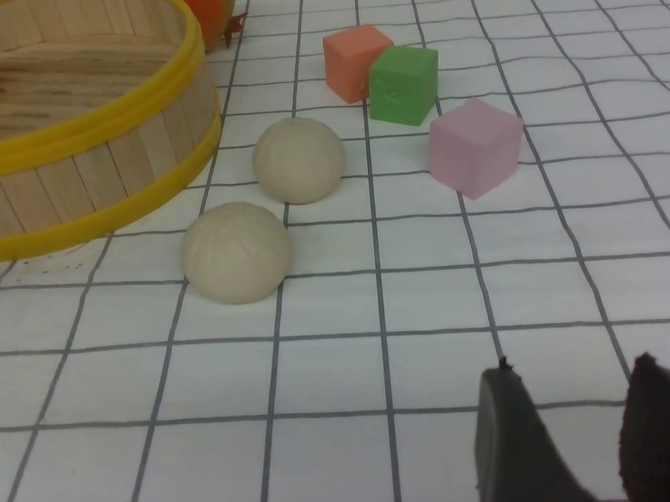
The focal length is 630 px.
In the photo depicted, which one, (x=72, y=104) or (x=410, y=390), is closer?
(x=410, y=390)

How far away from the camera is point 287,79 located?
0.447 m

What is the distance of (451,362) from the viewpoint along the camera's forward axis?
253 mm

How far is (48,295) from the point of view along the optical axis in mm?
318

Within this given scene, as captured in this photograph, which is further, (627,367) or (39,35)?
(39,35)

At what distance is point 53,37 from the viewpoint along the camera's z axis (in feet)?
1.506

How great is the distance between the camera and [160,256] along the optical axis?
326 millimetres

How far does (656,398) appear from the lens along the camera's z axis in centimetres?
9.7

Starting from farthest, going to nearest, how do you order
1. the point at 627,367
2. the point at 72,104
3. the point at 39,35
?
the point at 39,35 → the point at 72,104 → the point at 627,367

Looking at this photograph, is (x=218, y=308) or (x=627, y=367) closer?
(x=627, y=367)

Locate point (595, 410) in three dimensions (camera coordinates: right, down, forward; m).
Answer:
(0.098, 0.060, 0.240)

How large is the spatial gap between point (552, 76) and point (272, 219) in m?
0.232

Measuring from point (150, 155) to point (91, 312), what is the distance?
9.1 centimetres

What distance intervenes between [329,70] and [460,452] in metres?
0.279

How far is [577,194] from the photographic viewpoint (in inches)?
13.09

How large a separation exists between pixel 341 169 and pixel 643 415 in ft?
0.841

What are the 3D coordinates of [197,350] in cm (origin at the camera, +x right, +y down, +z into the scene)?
(-6.1, 4.4, 27.6)

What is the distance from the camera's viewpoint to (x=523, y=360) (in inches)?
10.23

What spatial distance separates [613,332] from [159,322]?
0.654 feet

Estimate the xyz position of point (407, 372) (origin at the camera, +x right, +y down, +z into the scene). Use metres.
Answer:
(0.029, 0.049, 0.254)

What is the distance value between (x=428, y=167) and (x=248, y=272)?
128mm

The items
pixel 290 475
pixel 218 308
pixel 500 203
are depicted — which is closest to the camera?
pixel 290 475

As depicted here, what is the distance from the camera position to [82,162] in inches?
12.50
